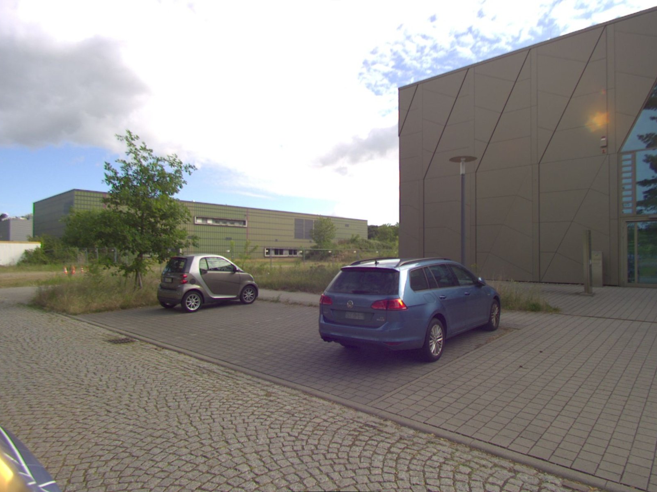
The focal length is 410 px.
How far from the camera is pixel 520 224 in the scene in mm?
17390

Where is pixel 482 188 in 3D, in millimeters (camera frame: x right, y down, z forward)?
(7065, -2569, 18565)

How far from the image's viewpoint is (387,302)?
17.9 feet

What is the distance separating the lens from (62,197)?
6220 cm

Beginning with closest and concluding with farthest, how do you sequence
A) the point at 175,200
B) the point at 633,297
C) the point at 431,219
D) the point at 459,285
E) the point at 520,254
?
the point at 459,285 → the point at 633,297 → the point at 175,200 → the point at 520,254 → the point at 431,219

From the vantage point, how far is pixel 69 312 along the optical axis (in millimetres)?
11459

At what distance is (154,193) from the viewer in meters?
14.3

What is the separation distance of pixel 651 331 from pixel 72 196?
67.1 meters

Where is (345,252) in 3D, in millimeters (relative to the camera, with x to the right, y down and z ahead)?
(3020, 1122, 72402)

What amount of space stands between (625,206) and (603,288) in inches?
125

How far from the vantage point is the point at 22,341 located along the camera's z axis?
7560mm

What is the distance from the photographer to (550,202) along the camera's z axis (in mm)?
16585

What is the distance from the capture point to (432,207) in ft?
66.6

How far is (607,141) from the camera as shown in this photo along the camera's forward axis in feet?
50.1

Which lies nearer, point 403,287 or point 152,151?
point 403,287

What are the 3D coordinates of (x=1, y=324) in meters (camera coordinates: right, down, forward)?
(-7.45, 1.75, 9.52)

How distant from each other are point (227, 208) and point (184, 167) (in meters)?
63.4

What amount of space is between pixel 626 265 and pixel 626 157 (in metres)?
3.86

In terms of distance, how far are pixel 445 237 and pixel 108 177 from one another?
1444cm

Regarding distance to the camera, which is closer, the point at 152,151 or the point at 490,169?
the point at 152,151

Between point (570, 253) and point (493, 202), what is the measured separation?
3769 mm

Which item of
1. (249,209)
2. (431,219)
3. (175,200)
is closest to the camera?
(175,200)
